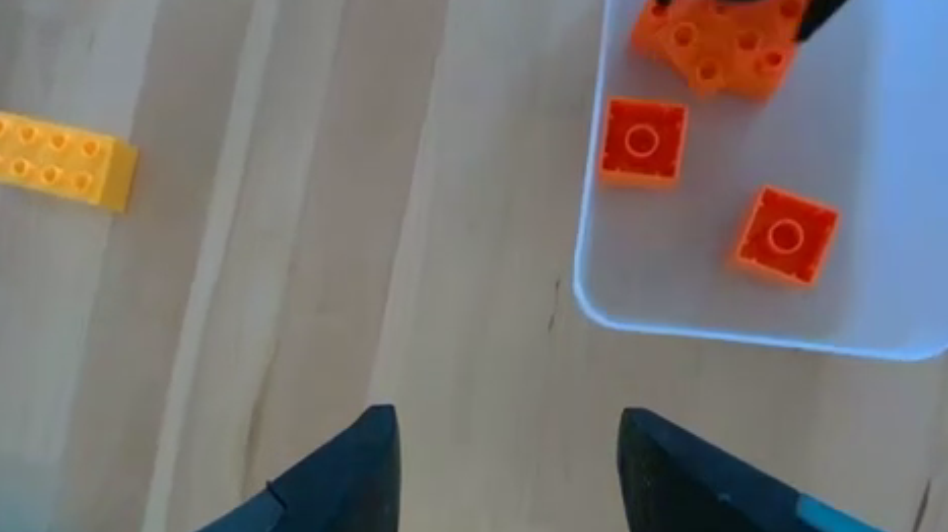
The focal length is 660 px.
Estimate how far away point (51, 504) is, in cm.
31.2
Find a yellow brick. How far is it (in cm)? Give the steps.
Position in the image: (53, 161)
Opposite edges: (50, 193), (67, 124)
Size in pixels = √((67 − 50)² + (193 − 124)²) = 71 px
Real size ≈ 3.3 cm
Distance from the camera = focal length × real size ÷ size in pixels = 660 × 3.3 ÷ 71 = 30.7 cm
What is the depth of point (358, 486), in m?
0.08
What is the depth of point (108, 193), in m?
0.30
